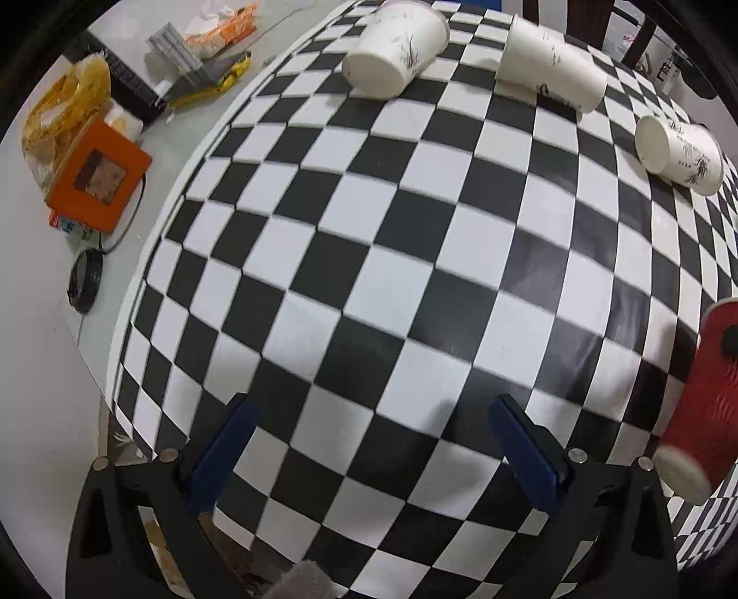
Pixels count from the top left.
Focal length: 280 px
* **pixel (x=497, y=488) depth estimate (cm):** 13
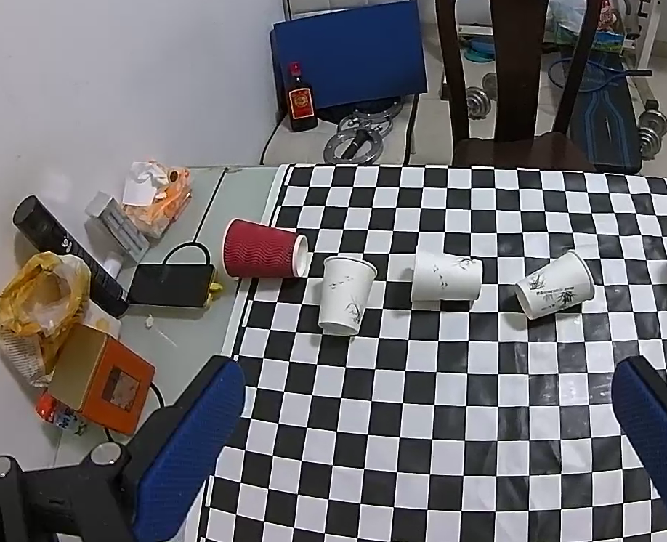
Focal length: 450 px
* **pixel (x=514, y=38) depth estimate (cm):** 93
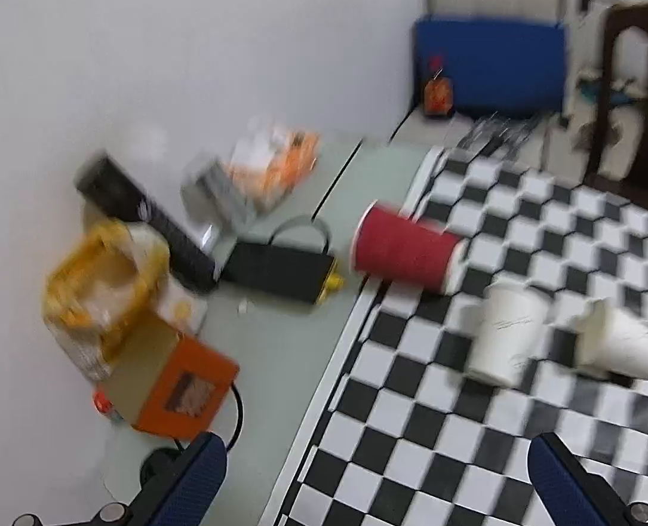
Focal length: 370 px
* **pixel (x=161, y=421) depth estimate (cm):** 34
